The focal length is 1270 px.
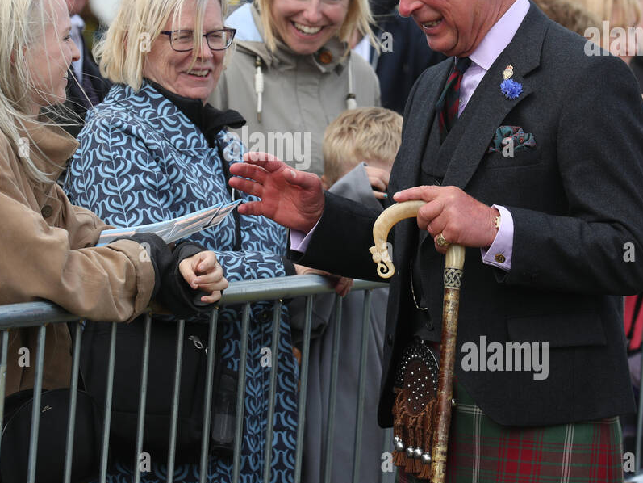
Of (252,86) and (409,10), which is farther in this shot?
(252,86)

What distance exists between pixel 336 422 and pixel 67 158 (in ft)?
4.63

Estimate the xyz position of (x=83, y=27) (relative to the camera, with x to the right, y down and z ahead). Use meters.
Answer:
(-0.97, -0.88, 5.15)

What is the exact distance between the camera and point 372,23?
525 centimetres

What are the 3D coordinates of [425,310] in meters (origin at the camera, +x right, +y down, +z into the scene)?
(0.27, 0.18, 3.37)

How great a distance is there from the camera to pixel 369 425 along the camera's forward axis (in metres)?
4.31

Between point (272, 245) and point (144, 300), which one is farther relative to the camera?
point (272, 245)

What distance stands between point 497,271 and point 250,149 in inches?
69.7

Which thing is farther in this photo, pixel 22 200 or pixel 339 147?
pixel 339 147

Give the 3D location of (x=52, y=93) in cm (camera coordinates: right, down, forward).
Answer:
(-71, -39, 333)

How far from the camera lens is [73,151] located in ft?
10.9

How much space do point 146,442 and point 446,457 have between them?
2.89 feet

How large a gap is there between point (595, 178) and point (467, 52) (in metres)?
0.50

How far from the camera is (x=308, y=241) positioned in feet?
11.5

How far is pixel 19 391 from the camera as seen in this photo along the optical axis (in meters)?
3.31

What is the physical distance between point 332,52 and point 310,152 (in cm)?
42

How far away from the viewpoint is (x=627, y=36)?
521 cm

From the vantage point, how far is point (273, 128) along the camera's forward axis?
15.5 ft

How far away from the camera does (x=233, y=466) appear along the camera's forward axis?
383 centimetres

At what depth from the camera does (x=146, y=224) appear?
3.67 metres

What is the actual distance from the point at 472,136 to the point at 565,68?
0.91ft
